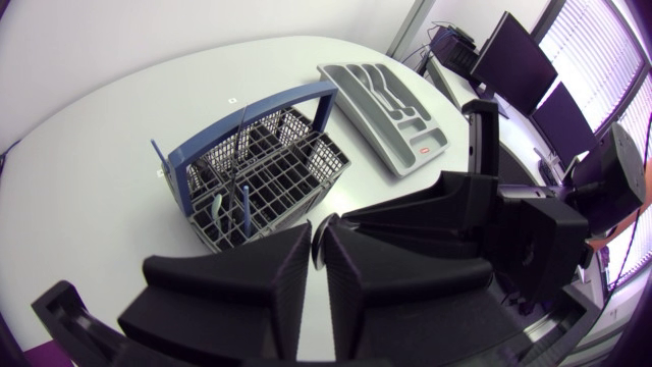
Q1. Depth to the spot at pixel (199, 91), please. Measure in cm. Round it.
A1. 48

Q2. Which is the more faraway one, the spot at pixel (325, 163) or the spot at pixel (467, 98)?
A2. spot at pixel (467, 98)

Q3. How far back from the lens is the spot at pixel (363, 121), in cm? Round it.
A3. 51

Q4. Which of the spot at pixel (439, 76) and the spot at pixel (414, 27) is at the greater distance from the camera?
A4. spot at pixel (439, 76)

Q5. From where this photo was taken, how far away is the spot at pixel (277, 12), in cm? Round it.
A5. 66

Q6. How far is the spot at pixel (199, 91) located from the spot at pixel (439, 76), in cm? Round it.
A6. 122

